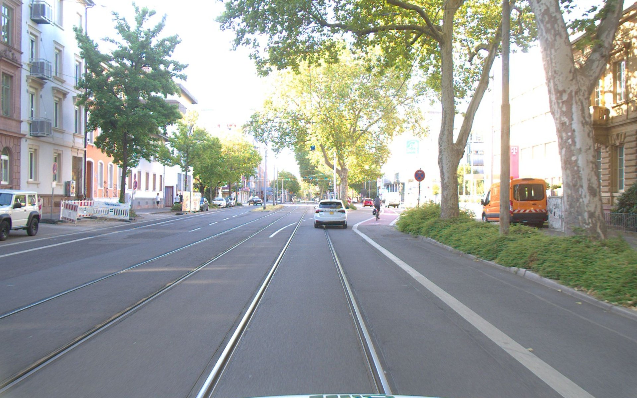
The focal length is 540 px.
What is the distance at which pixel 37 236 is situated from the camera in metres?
21.4

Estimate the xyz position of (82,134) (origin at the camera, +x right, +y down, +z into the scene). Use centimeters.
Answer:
(-1801, -435, 4002)

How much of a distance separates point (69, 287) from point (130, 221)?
25.2 meters

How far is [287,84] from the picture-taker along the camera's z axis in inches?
2333

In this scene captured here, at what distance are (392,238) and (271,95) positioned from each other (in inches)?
2033

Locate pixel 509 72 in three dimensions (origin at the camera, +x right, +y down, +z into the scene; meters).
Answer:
(4.95, -3.14, 14.30)

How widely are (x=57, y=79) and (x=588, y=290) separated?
118ft

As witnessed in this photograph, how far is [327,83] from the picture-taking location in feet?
194

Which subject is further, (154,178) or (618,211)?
(154,178)

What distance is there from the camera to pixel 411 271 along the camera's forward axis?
11.4 meters

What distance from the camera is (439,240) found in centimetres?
1883

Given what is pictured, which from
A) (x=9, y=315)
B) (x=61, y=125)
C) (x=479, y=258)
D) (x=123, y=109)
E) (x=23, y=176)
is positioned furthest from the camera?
(x=61, y=125)

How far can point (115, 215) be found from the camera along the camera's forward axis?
109 ft

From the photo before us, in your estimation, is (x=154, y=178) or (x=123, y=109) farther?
(x=154, y=178)

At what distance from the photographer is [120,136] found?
1370 inches

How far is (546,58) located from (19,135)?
29.4 m

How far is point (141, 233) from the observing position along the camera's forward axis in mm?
22788

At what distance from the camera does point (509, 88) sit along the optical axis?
46.9ft

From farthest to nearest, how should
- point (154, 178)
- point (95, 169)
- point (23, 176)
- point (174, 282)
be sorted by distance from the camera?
point (154, 178) > point (95, 169) > point (23, 176) > point (174, 282)

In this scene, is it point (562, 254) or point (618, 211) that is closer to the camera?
point (562, 254)

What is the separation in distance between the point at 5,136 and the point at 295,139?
45.1m

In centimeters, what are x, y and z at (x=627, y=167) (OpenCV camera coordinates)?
(1502, -131, 2648)

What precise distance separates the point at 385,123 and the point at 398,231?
39953 mm
